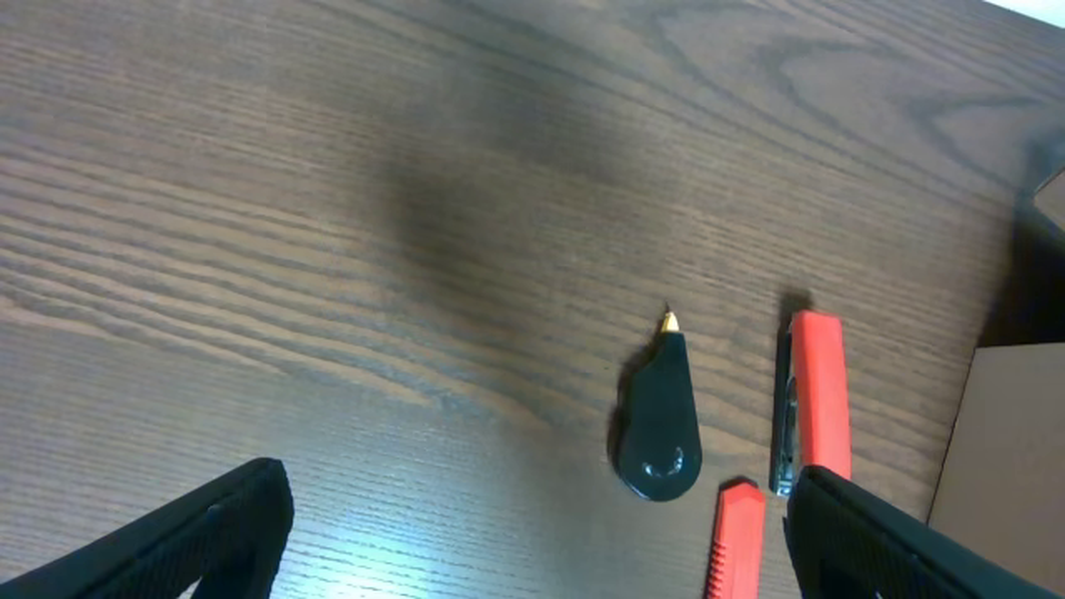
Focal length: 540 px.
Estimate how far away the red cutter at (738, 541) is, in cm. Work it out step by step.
True span ≈ 2.6 cm
Opposite edges: (715, 538), (761, 544)
Apparent span = √((761 - 715)² + (544 - 538)²) = 46 px
Depth = focal length × true span / apparent span = 540 × 2.6 / 46 = 30.5 cm
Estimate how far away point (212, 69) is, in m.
0.289
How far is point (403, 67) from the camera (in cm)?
30.6
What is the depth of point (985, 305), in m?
0.345
